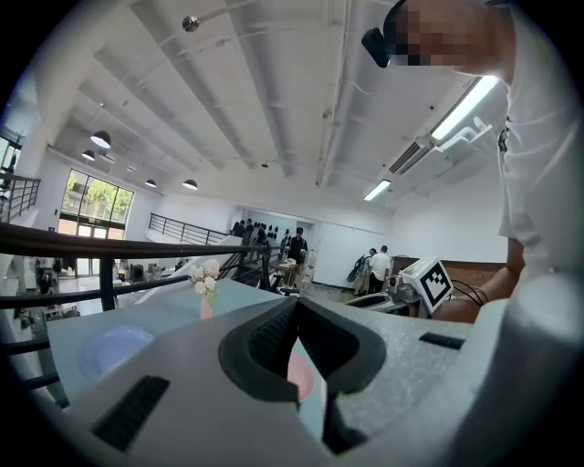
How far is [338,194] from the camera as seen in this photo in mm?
4629

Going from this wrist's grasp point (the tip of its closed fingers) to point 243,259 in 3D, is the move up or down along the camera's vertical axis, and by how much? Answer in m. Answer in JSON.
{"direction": "down", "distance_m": 0.321}

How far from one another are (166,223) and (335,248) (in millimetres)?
6970

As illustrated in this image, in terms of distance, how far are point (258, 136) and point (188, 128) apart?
2.184 metres

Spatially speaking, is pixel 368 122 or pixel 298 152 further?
pixel 298 152

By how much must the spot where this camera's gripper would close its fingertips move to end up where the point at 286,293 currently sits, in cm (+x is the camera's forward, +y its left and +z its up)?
(147.7, 10.3, -72.7)

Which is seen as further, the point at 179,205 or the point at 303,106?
the point at 179,205

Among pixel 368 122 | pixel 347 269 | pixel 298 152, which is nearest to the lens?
pixel 368 122

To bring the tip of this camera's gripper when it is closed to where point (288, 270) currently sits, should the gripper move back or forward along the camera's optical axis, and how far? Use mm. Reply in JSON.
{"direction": "forward", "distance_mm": 2352}

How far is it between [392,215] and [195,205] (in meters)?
7.654

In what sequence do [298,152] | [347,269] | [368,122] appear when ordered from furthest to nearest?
1. [347,269]
2. [298,152]
3. [368,122]

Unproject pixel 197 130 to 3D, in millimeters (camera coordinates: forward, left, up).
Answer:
(2949, 2760, 2840)

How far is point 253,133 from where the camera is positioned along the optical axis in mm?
3065

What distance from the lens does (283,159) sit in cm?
385.4

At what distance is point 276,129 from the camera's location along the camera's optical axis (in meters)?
2.766

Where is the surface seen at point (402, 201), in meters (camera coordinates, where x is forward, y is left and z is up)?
(3.726, -3.534, 0.926)

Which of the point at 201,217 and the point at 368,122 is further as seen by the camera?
the point at 201,217

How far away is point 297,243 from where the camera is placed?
341.6 cm

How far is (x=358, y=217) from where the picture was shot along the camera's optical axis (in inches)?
177.41

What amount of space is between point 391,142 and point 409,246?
9.466 ft

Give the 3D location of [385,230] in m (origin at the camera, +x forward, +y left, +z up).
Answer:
(4.377, -3.272, -0.025)

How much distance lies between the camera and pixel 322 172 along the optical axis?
152.72 inches

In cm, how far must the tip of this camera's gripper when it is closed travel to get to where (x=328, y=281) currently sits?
470.0

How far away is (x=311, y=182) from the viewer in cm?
472.6

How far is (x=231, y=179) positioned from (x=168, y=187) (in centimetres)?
337.3

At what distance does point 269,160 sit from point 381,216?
4.338 meters

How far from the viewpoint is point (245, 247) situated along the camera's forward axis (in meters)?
1.647
